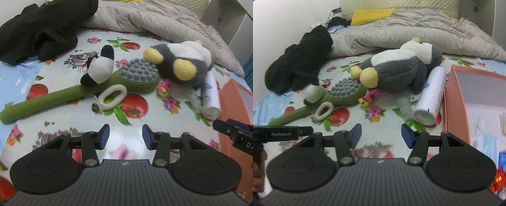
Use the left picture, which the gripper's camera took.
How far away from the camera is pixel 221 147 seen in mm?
240

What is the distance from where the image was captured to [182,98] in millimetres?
323

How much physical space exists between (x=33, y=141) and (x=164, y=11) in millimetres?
1024

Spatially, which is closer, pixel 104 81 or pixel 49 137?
pixel 49 137

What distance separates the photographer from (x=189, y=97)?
0.332 m

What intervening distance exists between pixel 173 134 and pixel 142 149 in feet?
0.278

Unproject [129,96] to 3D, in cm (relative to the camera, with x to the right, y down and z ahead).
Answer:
(0.8, -0.5, 29.1)

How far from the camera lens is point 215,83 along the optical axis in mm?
325

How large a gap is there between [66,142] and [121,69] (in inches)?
9.30

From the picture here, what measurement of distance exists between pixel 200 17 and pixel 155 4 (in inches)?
47.92

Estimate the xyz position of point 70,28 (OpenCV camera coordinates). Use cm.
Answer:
(-19.9, -25.3, 33.3)

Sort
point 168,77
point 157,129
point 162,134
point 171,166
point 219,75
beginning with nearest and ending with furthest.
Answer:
1. point 171,166
2. point 162,134
3. point 157,129
4. point 168,77
5. point 219,75

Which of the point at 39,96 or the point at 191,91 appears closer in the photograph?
the point at 39,96

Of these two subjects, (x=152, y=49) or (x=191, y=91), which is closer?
(x=152, y=49)

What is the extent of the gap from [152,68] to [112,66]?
110mm

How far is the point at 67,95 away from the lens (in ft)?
0.775

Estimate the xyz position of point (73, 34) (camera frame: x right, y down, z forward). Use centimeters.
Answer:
(-19.5, -23.9, 35.8)

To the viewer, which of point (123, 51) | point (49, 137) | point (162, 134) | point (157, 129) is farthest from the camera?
point (123, 51)

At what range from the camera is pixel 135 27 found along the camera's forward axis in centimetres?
47.8

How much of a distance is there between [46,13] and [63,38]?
0.123m

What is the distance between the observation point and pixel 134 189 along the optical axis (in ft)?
0.135

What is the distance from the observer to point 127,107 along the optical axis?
273 mm

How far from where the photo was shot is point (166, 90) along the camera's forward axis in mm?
297
